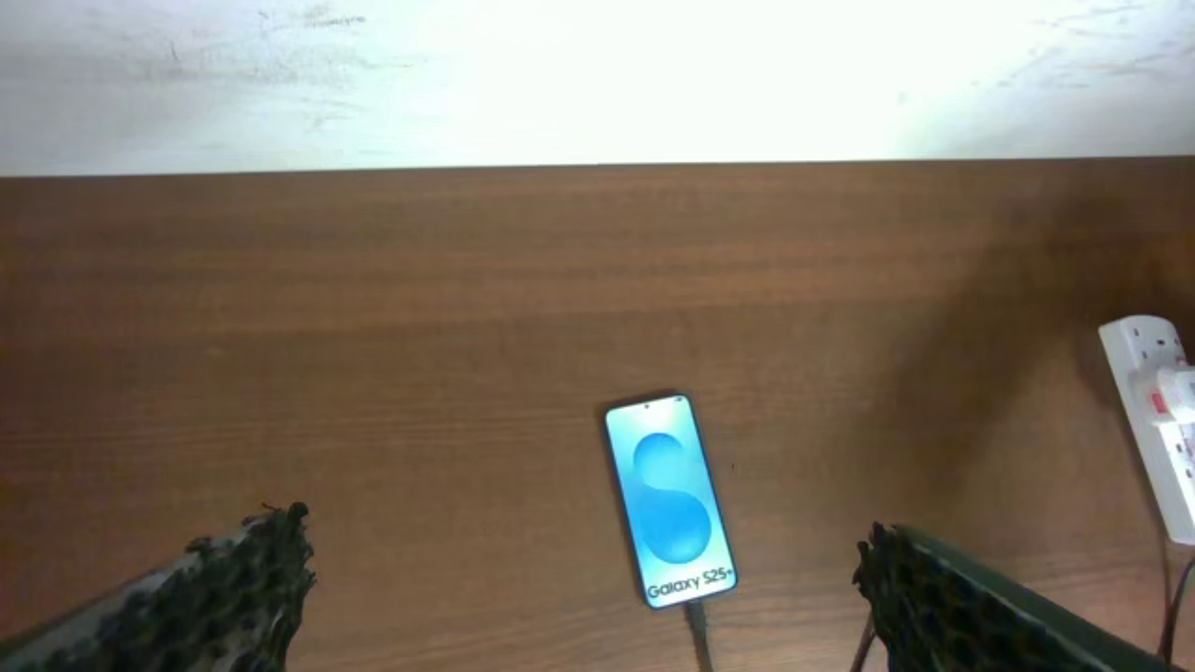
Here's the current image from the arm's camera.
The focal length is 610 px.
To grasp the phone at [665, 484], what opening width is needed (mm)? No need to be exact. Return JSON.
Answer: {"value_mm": 73}
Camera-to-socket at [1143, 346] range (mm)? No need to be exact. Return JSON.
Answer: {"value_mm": 571}
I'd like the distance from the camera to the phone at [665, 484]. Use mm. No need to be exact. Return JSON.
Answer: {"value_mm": 488}
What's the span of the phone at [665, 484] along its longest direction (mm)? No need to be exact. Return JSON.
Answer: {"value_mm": 157}
